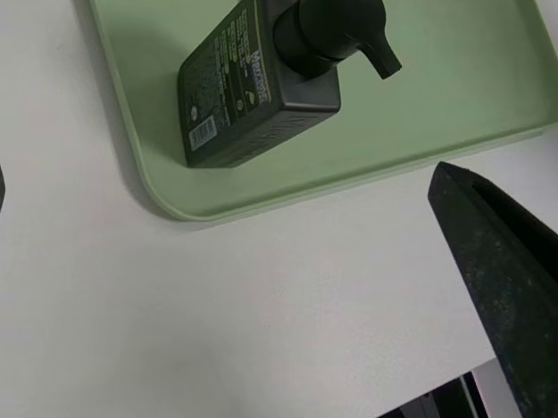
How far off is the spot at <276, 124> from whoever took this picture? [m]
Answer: 0.27 m
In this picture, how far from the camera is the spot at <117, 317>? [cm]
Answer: 29 cm
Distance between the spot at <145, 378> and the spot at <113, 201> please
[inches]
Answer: 4 in
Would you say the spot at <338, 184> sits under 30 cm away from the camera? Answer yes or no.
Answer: no
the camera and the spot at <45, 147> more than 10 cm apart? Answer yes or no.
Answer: yes
